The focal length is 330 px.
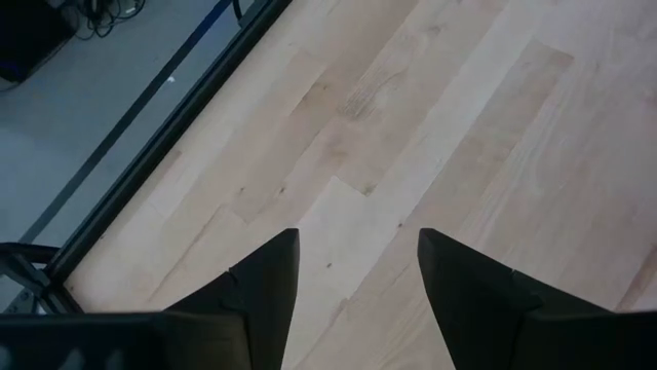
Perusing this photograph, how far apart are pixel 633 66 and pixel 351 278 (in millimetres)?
359

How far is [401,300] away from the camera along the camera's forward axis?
32.2 centimetres

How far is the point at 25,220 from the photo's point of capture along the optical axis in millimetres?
1586

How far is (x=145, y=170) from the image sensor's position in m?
0.426

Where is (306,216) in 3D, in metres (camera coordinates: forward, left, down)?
(0.368, 0.027, 0.031)

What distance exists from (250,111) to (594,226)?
15.34 inches

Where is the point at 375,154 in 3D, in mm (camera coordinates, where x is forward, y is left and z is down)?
(371, -49, -37)

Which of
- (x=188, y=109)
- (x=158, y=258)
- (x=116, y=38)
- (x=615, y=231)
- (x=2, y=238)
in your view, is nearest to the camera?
(x=615, y=231)

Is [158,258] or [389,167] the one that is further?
[158,258]

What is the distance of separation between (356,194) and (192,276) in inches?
8.25

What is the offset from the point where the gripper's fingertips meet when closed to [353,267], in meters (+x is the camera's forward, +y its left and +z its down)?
(0.232, -0.013, 0.063)

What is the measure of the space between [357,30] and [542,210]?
29.9 centimetres

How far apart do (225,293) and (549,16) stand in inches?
18.08

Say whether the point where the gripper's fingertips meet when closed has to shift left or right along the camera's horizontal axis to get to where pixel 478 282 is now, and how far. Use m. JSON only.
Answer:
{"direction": "right", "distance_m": 0.021}

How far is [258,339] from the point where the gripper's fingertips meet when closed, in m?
0.052

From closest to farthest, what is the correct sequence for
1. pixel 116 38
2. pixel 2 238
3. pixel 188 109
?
1. pixel 188 109
2. pixel 2 238
3. pixel 116 38

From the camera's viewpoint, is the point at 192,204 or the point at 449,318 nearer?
the point at 449,318

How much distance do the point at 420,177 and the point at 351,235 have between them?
0.095 meters

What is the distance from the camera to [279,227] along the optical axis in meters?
0.372

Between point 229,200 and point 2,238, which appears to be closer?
point 229,200

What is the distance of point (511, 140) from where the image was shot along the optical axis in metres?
0.342

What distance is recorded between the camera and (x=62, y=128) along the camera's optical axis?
1.704 metres

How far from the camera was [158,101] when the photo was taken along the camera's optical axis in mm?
1600

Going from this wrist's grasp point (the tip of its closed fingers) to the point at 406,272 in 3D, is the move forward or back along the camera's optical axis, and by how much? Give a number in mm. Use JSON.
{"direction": "forward", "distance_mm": 218}

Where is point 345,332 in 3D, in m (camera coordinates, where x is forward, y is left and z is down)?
(0.325, -0.014, 0.142)

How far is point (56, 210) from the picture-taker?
1.559 m

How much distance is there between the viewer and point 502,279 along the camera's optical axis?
70mm
